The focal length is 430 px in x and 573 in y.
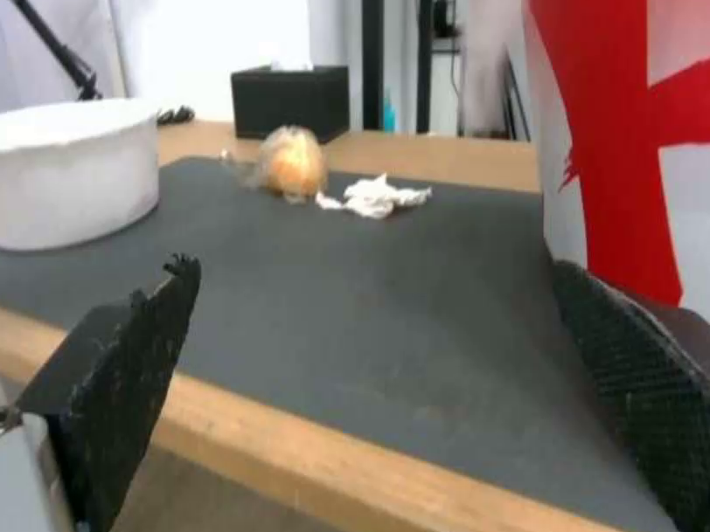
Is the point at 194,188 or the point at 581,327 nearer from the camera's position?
the point at 581,327

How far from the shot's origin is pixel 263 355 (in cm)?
31.7

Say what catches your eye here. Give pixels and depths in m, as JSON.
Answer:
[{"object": "bowl", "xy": [54, 172], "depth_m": 0.428}]

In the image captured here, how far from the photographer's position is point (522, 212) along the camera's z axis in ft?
1.643

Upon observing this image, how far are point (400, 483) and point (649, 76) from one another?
0.181m

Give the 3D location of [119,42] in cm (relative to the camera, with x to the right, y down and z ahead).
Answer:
(-58.6, -41.7, 104.8)

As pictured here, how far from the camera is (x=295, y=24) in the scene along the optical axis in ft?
2.901

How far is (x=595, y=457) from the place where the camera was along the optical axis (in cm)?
23.4

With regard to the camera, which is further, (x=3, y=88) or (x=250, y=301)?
(x=3, y=88)

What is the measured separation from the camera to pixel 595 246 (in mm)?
224

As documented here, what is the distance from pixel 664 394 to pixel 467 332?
0.805ft

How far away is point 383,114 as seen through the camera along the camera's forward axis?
1.061m

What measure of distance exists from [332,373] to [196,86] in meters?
0.891

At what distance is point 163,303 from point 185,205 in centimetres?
49.7

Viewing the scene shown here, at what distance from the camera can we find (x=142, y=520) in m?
1.199

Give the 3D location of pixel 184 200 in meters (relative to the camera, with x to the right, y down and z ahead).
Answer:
(-0.235, -0.067, 0.583)

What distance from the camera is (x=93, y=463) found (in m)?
0.077

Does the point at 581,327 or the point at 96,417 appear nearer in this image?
the point at 96,417
